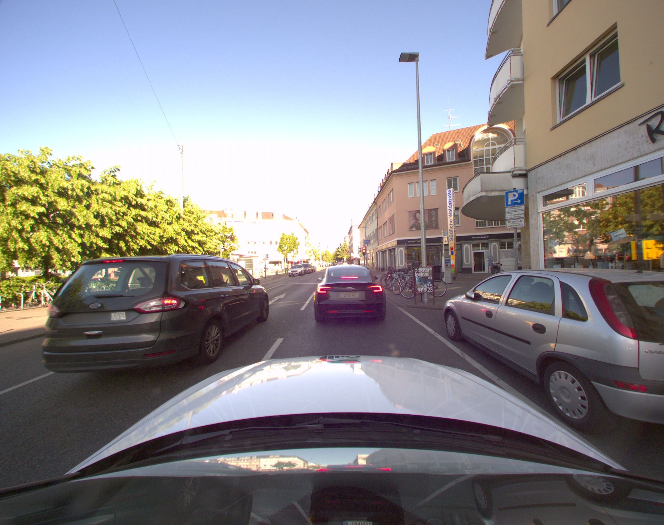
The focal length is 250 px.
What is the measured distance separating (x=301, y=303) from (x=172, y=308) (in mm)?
6402

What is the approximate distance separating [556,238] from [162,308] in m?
10.8

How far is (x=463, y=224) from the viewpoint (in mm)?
25032

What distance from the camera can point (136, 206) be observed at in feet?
48.3

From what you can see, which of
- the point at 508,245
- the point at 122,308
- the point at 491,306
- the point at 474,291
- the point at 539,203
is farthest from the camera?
the point at 508,245

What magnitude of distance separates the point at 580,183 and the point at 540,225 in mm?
1692

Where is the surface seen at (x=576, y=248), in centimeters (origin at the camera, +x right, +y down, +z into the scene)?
(717, -37, 745)

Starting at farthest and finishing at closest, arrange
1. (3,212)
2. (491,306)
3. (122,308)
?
(3,212), (491,306), (122,308)

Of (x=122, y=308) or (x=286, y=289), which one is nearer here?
(x=122, y=308)

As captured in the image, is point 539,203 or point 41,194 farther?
point 41,194

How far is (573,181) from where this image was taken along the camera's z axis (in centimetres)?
698

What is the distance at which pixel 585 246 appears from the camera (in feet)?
23.5

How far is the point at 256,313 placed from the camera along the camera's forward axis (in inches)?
237

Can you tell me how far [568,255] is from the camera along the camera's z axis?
7239 mm

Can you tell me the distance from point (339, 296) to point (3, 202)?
13960mm

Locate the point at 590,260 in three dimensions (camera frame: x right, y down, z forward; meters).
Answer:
(8.33, -0.03, 8.16)

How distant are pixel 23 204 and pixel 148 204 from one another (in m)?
5.44

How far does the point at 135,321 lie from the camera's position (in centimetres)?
290

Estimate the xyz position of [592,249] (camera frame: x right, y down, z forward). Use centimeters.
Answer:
(683, -30, 663)

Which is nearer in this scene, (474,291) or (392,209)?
(474,291)

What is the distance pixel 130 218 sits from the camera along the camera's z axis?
13.9 metres

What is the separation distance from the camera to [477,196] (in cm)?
885

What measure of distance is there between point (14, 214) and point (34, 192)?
1.05 metres
